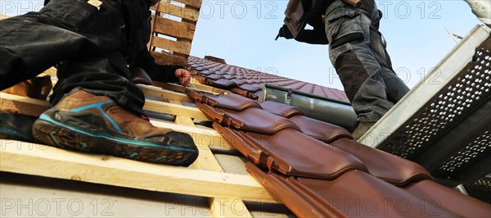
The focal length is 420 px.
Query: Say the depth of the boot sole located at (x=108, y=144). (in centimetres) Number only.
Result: 75.7
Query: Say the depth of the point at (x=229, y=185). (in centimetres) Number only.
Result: 74.7
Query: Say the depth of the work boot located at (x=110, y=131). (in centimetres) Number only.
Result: 76.7
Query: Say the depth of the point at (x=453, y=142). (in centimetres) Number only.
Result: 101.8
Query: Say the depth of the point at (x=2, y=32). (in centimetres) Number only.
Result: 84.8
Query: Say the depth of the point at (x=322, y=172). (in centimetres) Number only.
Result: 75.4
